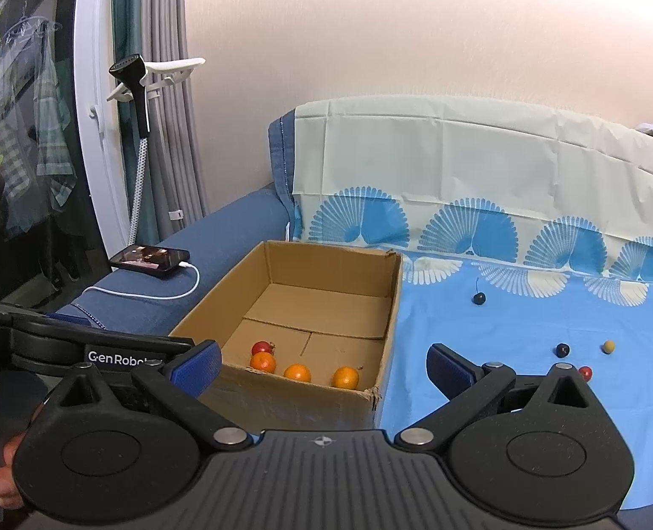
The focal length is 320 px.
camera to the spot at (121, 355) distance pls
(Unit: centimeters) 11.7
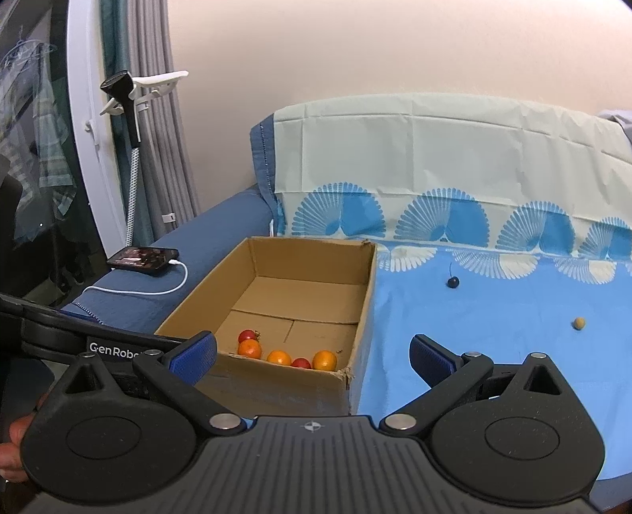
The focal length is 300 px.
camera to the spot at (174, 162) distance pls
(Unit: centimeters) 105.2
